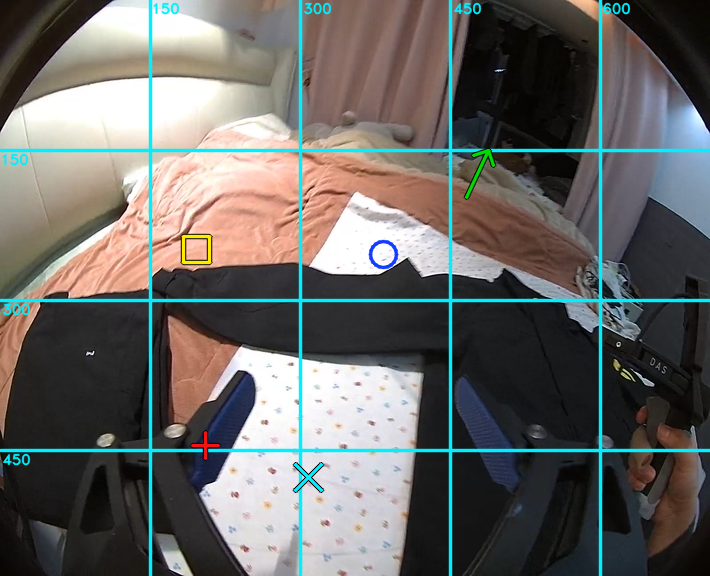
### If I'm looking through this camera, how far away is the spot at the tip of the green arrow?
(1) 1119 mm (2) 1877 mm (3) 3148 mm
(2)

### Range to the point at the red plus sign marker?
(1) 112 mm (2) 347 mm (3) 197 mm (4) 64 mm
(4)

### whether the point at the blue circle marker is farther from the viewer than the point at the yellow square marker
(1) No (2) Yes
(2)

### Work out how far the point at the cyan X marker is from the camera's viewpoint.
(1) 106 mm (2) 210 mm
(2)

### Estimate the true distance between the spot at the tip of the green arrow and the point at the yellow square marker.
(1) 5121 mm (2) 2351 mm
(2)

